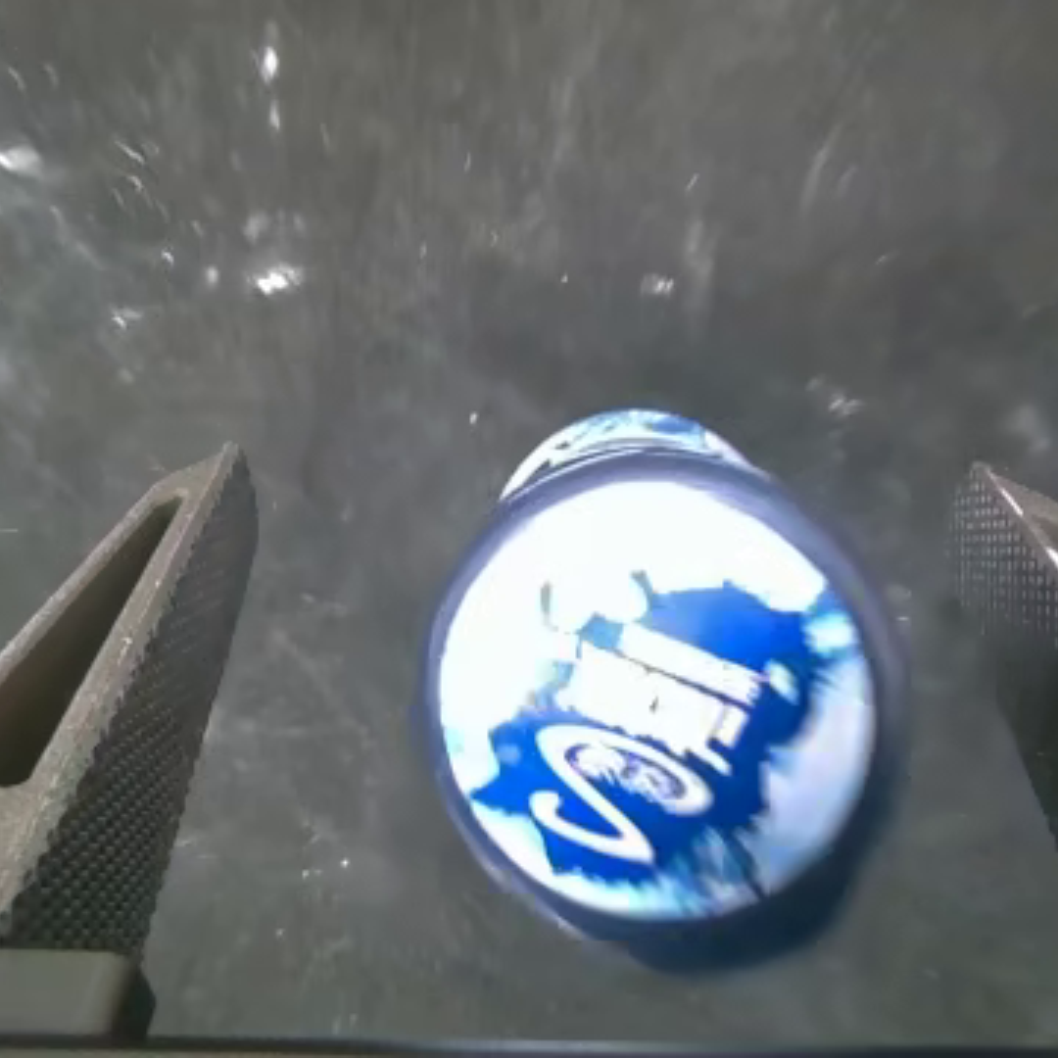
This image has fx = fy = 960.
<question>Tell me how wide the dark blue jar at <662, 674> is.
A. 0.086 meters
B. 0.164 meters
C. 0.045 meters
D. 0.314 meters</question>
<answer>C.</answer>
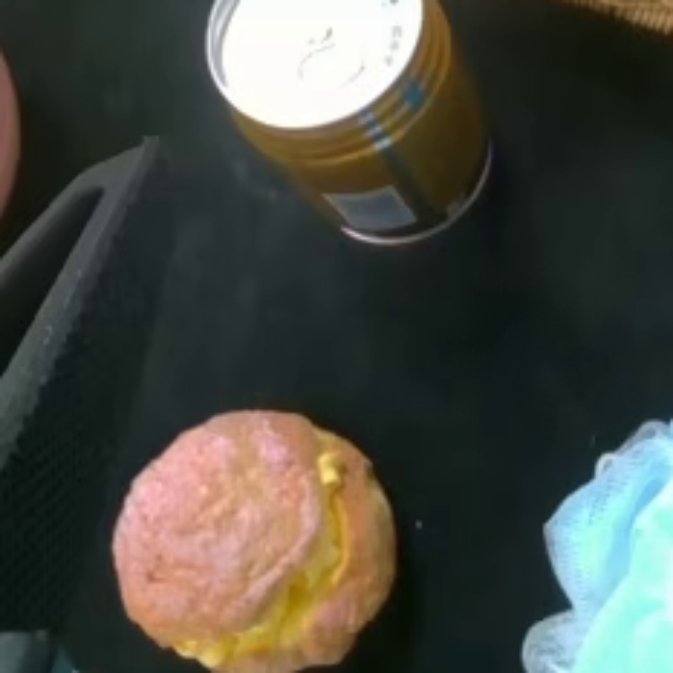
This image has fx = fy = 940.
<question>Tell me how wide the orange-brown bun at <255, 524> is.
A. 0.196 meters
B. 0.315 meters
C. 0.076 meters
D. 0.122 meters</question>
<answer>C.</answer>
